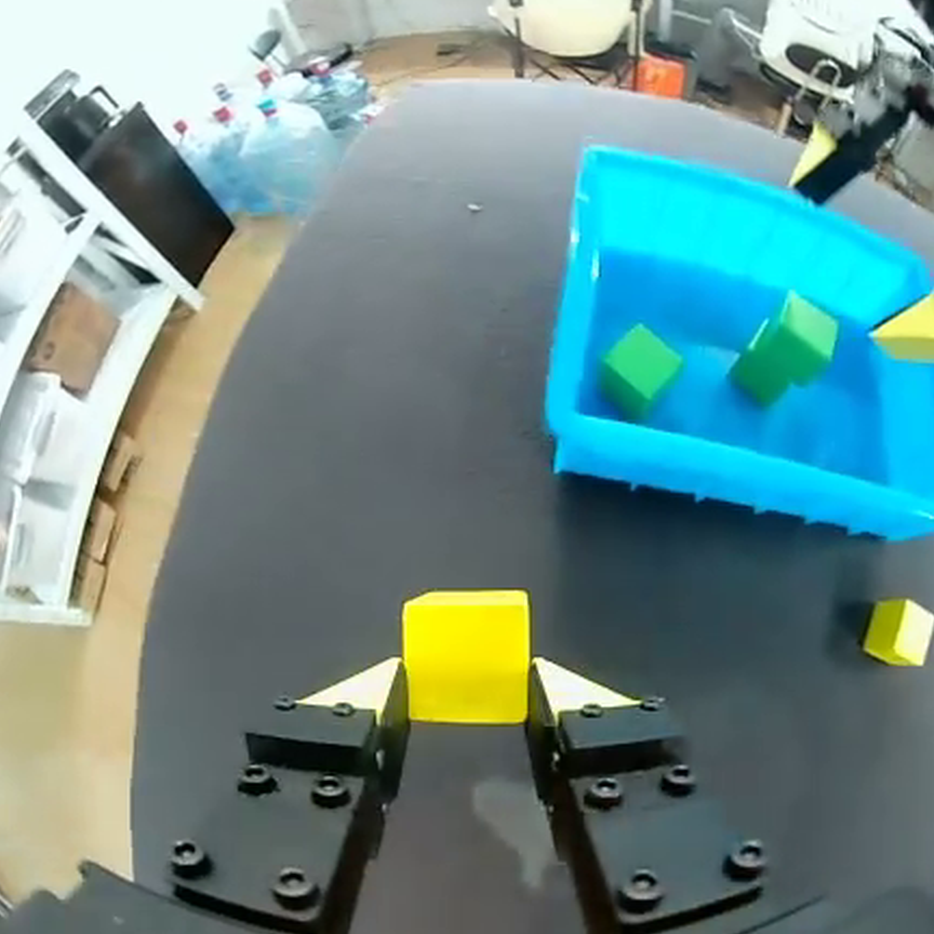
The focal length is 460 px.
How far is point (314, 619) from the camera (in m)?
0.221
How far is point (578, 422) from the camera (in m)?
0.153
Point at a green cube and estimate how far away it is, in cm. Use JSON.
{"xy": [641, 366], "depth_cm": 19.4}
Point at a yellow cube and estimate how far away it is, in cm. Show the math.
Position in the image: (468, 641)
Endpoints: (403, 657), (528, 657)
Span in pixels = 528 - 403 = 125 px
Physical span ≈ 3.0 cm
Distance from the camera = focal length × physical span / span in pixels = 460 × 3.0 / 125 = 11.0 cm
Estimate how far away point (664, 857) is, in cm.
4.4
